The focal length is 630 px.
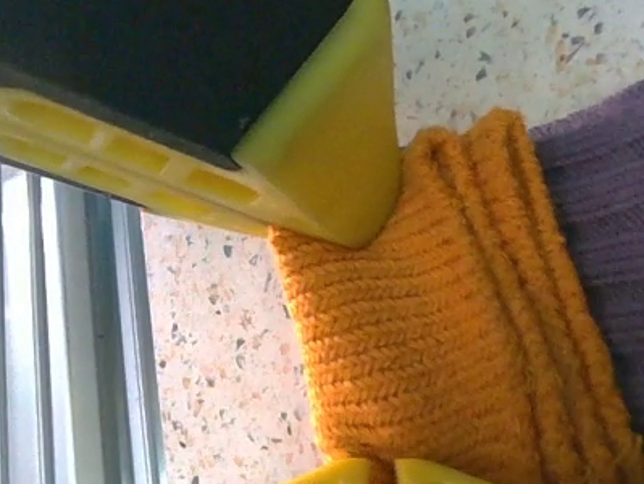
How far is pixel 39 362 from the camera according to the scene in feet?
0.72

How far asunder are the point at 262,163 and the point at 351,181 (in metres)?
0.02

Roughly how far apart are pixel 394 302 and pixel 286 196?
25 millimetres

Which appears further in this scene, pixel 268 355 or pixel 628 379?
pixel 268 355

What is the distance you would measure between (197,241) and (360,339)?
0.09 meters

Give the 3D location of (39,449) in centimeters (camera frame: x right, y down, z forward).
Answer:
(-9.2, 6.8, 21.1)

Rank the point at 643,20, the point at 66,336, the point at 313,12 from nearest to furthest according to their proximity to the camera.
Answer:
the point at 313,12 → the point at 643,20 → the point at 66,336

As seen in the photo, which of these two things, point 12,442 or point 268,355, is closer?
point 268,355

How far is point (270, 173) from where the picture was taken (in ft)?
0.26

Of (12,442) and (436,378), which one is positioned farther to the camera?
(12,442)

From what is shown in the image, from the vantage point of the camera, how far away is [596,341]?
90 millimetres

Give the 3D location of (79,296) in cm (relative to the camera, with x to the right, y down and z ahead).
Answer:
(-8.1, 1.8, 22.0)

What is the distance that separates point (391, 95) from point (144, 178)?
1.55 inches

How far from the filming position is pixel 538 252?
0.310ft

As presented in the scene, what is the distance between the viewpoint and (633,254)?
0.09 m

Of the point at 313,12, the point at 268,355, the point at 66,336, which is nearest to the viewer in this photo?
the point at 313,12

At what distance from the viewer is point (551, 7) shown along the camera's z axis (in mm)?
116

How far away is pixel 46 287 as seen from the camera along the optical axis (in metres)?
0.22

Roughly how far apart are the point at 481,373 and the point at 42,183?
196mm

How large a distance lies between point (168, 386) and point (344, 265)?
8.8cm

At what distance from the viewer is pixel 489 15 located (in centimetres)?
12.4

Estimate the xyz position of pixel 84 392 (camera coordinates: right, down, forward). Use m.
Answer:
(-0.076, 0.049, 0.208)

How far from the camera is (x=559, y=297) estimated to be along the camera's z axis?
0.09 metres
